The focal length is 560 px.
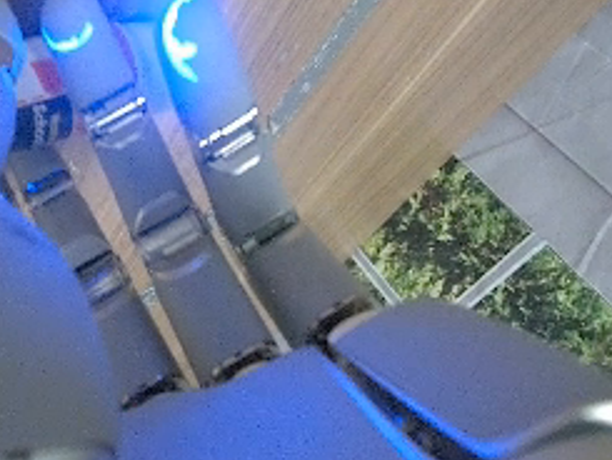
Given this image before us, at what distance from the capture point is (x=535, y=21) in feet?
0.903

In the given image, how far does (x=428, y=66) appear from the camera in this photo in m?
0.245

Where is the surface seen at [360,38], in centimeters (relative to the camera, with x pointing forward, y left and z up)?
(20.1, -1.5, 5.8)

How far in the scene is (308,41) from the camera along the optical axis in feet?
0.603

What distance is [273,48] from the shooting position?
0.576 ft

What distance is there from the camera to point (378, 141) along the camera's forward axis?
26.8 centimetres

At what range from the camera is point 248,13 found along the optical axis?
6.19 inches

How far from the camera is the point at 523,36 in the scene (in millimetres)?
278

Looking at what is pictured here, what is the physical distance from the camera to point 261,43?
170mm

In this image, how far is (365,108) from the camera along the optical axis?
238mm
